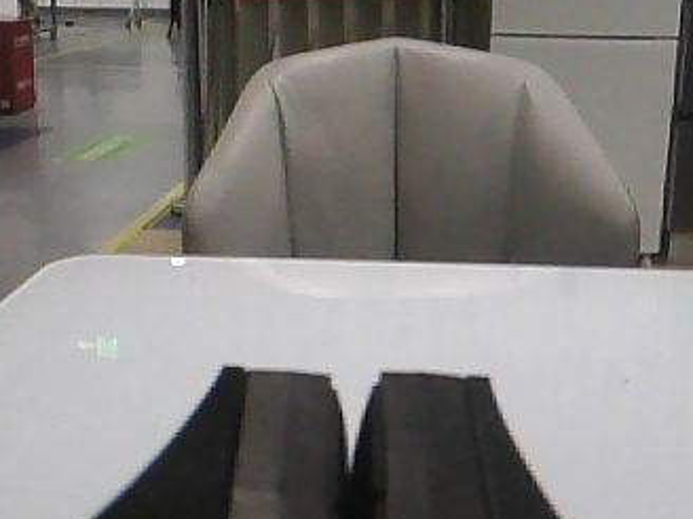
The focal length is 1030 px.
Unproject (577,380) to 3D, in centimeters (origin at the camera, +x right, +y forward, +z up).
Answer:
(15.2, 68.6, -8.0)

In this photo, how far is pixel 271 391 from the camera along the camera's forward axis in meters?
0.11

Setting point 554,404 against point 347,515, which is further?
point 554,404

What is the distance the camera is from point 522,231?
3.761 feet

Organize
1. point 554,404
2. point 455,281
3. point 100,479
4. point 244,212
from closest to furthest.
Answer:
point 100,479, point 554,404, point 455,281, point 244,212

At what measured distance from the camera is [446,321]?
79.6 cm

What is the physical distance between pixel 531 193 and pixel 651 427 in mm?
548

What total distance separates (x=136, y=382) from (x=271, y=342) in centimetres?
11.0

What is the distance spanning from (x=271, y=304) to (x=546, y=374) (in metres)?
0.24

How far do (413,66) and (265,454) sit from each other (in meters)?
1.13

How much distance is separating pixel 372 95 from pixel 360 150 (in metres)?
0.07

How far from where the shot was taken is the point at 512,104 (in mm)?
1165

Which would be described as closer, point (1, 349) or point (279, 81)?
point (1, 349)

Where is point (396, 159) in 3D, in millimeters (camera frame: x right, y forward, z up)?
(58, 1204, 117)

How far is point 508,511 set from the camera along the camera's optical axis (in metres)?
0.09

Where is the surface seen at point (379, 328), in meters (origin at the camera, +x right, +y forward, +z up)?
(0.025, 0.781, -0.052)

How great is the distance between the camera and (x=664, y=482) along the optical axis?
1.828 ft

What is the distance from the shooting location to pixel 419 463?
9.5 cm

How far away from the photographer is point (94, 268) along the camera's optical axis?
0.93 m

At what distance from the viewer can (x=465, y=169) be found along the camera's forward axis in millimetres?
1175

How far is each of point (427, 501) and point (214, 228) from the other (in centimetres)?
100.7

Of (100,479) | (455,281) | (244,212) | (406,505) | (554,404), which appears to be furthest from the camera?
(244,212)

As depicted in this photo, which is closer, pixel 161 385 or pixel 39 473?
pixel 39 473
